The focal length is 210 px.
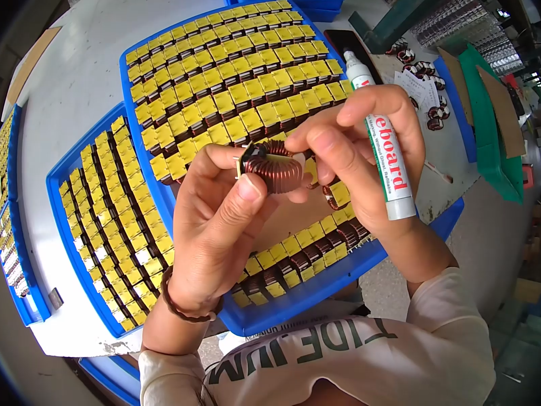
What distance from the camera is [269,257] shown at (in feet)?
0.849

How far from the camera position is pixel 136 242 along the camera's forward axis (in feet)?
0.774

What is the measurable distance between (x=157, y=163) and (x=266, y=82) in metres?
0.150

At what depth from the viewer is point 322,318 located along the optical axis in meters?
0.331

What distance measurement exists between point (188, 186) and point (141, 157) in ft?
0.398

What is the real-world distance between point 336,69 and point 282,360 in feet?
1.161

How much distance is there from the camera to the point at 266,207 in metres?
0.165

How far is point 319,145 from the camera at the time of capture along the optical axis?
10.5 centimetres

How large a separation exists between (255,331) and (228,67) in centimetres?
31.3

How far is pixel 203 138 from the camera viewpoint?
0.670 feet

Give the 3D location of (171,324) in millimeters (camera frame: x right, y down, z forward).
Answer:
(-105, 126, 174)

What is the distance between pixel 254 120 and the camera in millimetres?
210

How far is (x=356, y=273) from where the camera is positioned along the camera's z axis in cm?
22.8

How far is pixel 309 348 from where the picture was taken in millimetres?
191

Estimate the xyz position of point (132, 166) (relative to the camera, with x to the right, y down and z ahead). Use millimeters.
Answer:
(-186, -48, 234)

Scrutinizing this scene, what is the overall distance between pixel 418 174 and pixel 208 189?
0.141m

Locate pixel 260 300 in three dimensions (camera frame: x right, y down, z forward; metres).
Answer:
(-0.014, 0.124, 0.248)

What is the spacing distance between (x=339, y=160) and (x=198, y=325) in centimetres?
20.5
